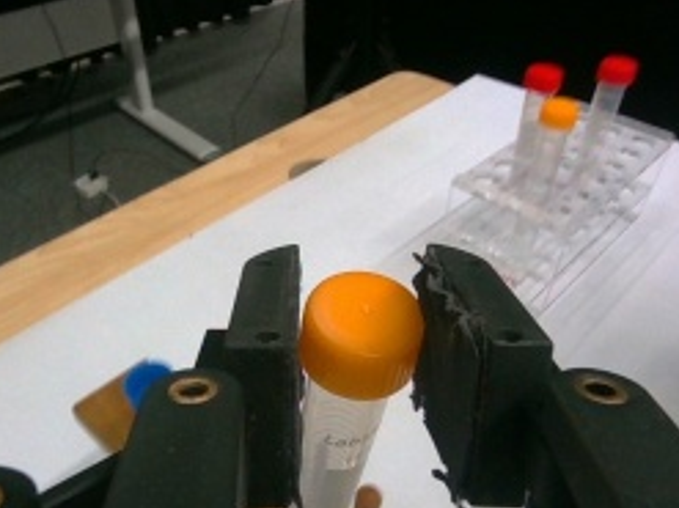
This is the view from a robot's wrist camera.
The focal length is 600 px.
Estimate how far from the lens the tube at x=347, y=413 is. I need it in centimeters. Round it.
9 centimeters, roughly.

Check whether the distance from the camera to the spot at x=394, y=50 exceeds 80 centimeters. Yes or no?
yes

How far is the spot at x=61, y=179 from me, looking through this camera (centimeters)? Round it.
About 160 centimeters.

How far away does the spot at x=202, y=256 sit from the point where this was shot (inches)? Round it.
Its depth is about 17 inches.

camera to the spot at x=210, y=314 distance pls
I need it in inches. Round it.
I'd estimate 15 inches.

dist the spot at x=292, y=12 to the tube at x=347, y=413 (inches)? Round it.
Roughly 109 inches in a straight line.

